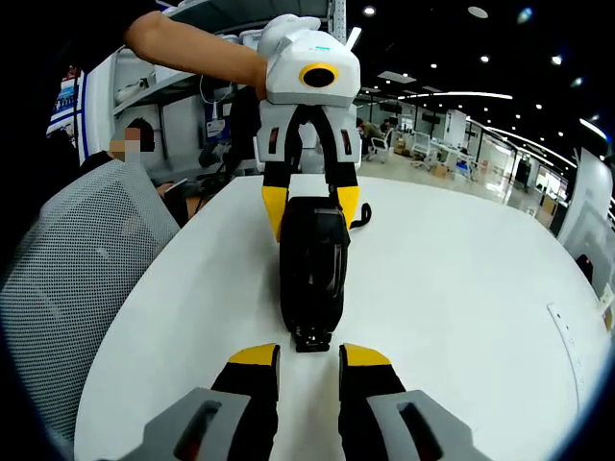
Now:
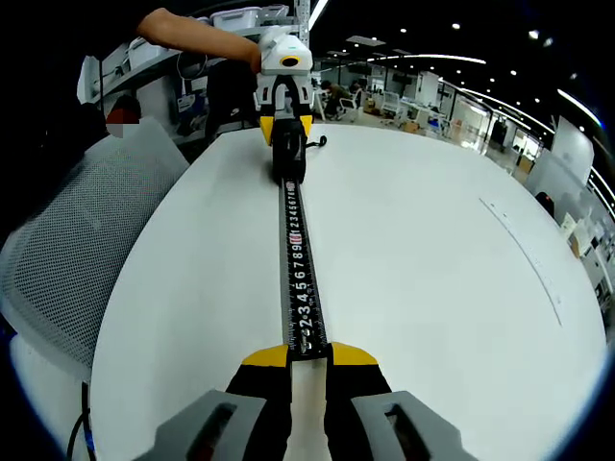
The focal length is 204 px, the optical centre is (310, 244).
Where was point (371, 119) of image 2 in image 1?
[401, 160]
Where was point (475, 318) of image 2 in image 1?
out of view
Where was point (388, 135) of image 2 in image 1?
[441, 200]
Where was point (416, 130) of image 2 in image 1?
[445, 173]
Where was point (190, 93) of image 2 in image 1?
[221, 118]
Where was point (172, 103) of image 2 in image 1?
[201, 126]
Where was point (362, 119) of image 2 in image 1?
[392, 161]
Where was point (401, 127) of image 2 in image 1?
[431, 170]
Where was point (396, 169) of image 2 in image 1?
[466, 277]
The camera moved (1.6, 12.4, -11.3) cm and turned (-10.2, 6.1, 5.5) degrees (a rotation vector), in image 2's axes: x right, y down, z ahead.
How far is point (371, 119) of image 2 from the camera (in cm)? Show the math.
Match in image 1: (401, 160)
Lens distortion: too large to triangulate
Depth by eye ≈ 373.3 cm
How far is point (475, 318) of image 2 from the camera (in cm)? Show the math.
Match in image 1: out of view, so can't triangulate
Depth by eye ≈ 13.5 cm
